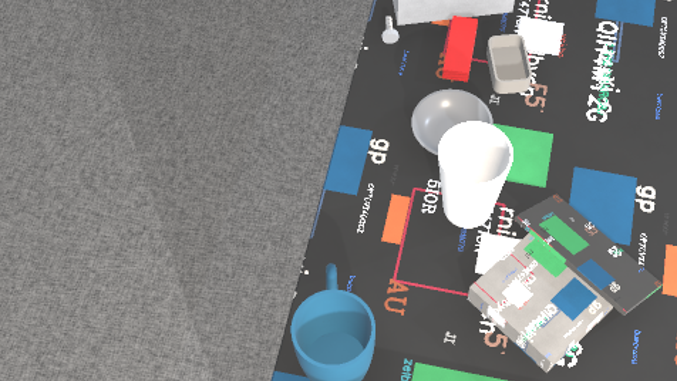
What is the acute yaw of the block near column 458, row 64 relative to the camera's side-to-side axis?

79 deg

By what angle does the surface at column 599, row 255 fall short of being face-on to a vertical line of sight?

30 deg

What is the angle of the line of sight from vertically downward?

29 deg

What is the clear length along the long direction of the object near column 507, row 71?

6.0 cm

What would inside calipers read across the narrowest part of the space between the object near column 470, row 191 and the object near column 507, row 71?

12.3 cm

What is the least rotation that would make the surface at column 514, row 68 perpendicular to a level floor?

90 deg

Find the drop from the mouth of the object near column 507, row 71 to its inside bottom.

2.0 cm

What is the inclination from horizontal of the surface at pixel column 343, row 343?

0 deg

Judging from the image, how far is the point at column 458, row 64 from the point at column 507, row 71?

5.8 cm

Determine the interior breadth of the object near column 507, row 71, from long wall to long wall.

3.7 cm

